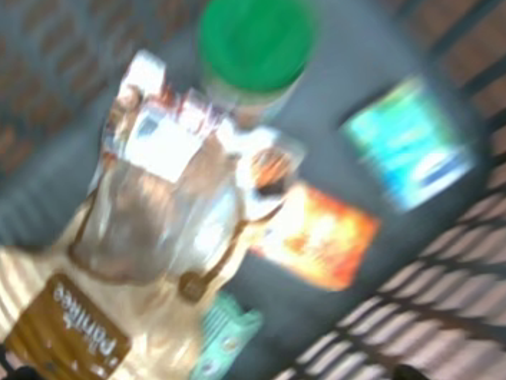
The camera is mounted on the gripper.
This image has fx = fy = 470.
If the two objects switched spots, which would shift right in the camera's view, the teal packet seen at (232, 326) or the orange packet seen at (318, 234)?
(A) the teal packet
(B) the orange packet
A
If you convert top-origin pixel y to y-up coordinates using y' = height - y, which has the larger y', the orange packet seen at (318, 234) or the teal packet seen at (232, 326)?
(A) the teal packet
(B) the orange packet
B
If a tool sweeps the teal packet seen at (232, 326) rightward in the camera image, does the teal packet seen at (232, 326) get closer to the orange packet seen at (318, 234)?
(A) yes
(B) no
A
